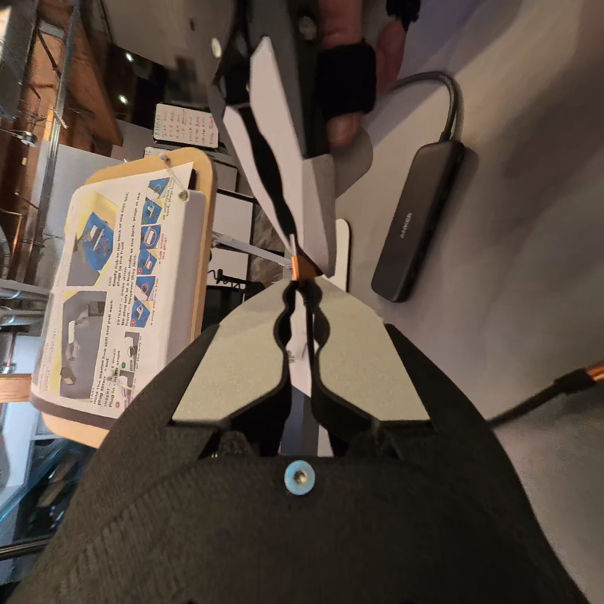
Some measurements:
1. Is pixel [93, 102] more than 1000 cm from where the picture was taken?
no
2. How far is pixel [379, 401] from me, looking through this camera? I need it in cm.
6.7 cm
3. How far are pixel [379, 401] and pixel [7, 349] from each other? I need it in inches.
167.8 in
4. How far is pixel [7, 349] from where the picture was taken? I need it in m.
2.781 m
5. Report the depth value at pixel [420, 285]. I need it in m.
0.197 m
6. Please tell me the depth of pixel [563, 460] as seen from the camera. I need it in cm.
11.5 cm
